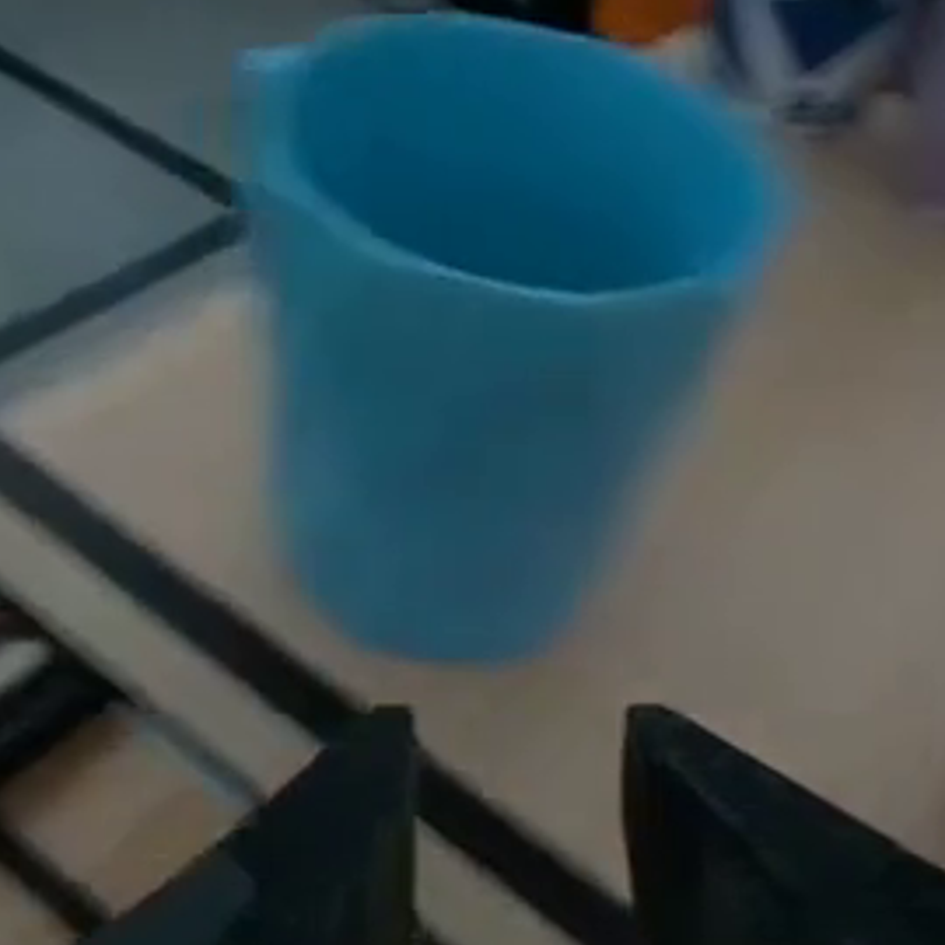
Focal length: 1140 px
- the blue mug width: 0.070 m
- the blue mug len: 0.118 m
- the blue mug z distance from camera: 0.226 m
